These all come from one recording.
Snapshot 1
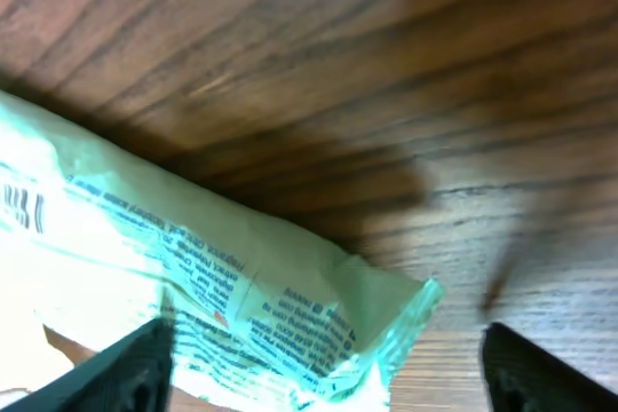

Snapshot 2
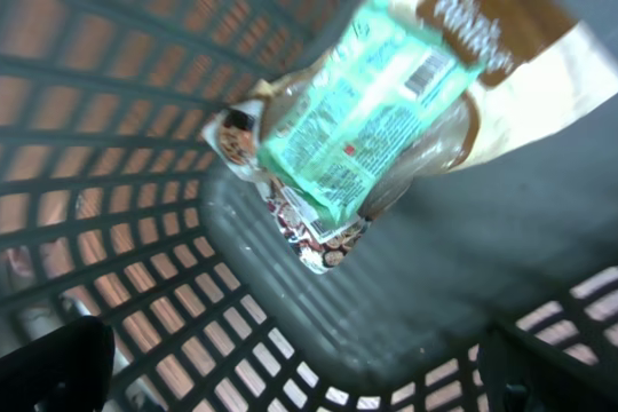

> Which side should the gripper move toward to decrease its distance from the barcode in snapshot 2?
right
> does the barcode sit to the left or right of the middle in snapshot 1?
left
